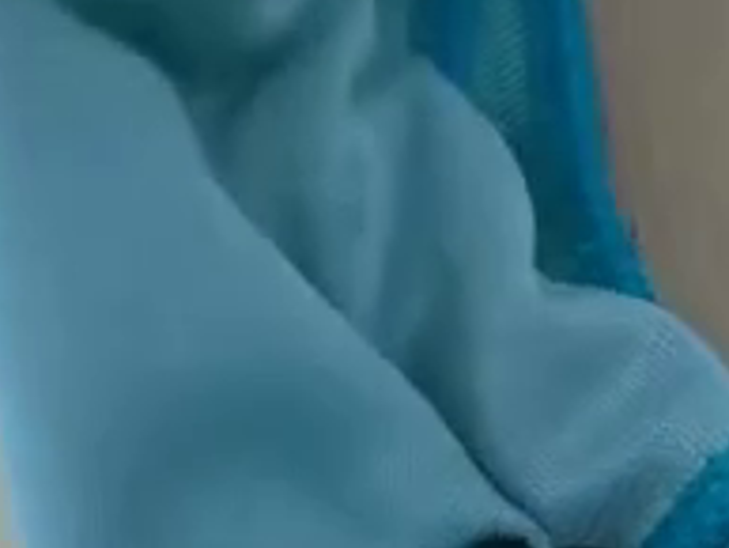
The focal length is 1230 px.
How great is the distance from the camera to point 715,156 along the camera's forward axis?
0.11 metres

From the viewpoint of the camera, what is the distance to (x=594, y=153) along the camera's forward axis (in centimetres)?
12.0

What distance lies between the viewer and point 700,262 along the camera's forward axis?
112mm

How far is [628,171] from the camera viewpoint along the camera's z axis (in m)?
0.12

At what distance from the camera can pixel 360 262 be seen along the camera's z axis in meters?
0.13
